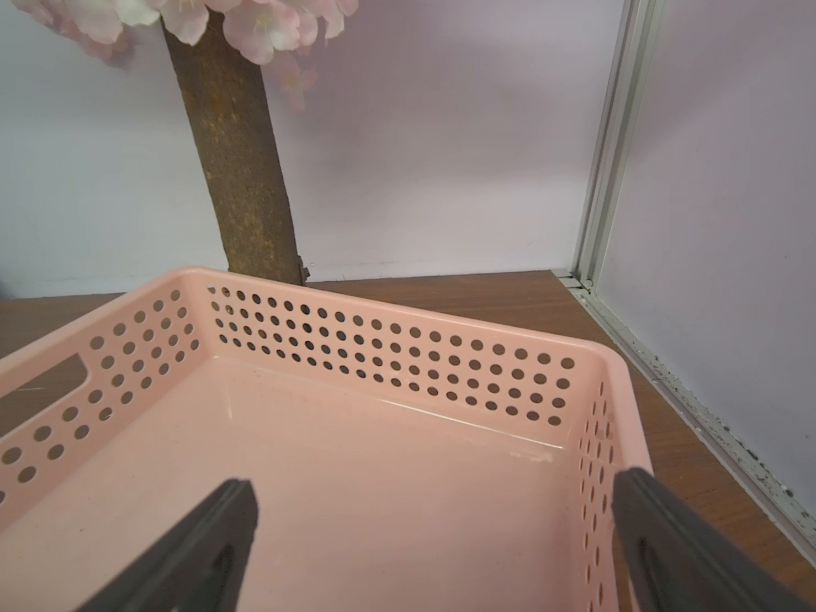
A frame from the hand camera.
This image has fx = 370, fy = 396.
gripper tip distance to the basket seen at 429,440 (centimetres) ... 17.3
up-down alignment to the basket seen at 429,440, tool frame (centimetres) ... 12.0 down
